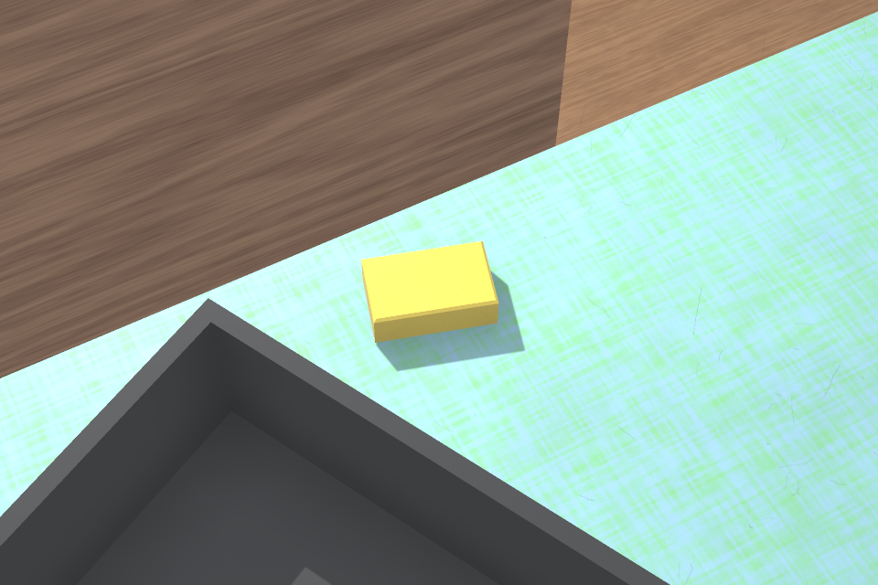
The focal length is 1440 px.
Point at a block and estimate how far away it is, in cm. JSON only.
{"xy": [429, 292], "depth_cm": 64.9}
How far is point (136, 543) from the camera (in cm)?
59.7
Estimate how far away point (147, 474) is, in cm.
59.2
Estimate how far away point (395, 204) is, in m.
1.259
